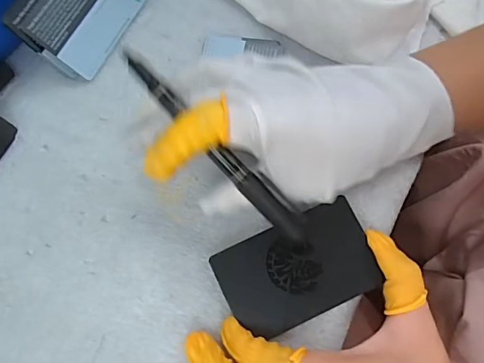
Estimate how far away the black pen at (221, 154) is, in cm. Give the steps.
Opposite edges: (124, 50), (307, 240)
Real size across the line of sight ≈ 13.6 cm
Size in the image = √((307 - 124)² + (240 - 50)²) = 264 px
Focal length ≈ 430 px
Distance = focal length × real size / size in the image = 430 × 13.6 / 264 = 22.2 cm
